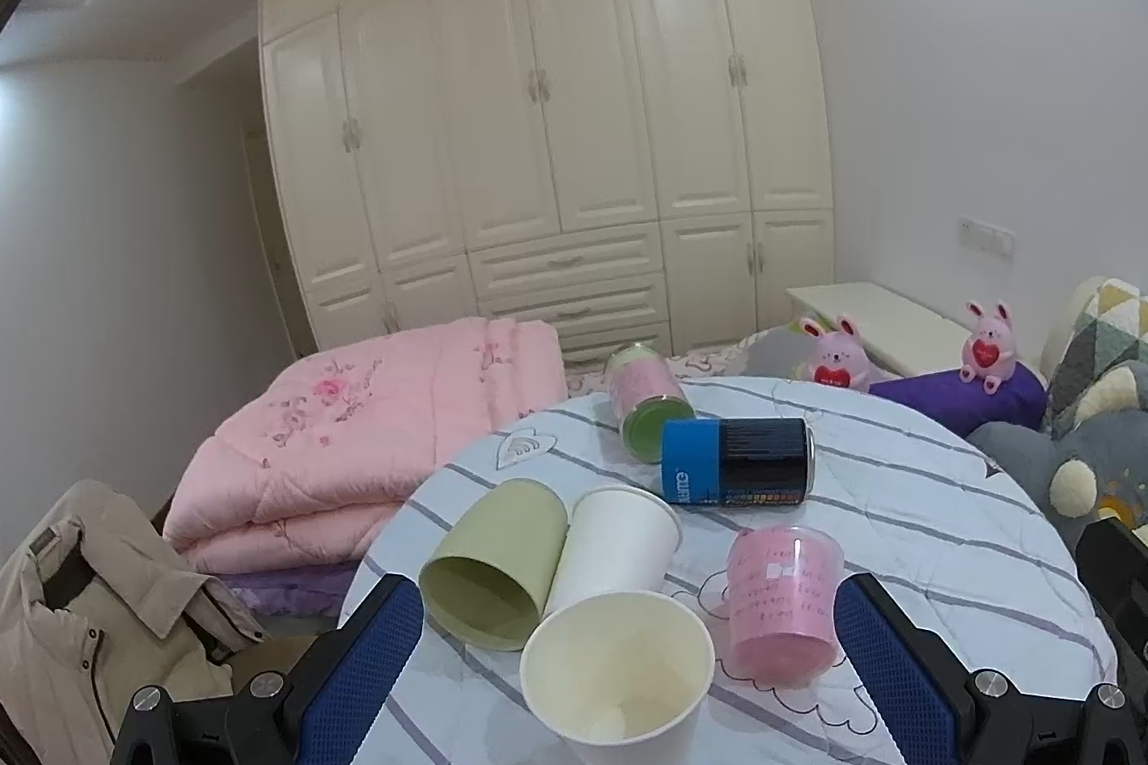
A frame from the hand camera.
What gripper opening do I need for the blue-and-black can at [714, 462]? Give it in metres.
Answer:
around 0.062 m
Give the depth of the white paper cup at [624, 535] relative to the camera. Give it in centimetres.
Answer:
around 27.3 cm
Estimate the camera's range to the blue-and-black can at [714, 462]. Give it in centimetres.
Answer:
around 34.6 cm
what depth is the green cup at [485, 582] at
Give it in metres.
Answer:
around 0.321 m
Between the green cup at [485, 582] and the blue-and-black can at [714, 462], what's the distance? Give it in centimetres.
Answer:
around 18.0 cm
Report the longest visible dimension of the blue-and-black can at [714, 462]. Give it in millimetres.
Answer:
around 108 mm
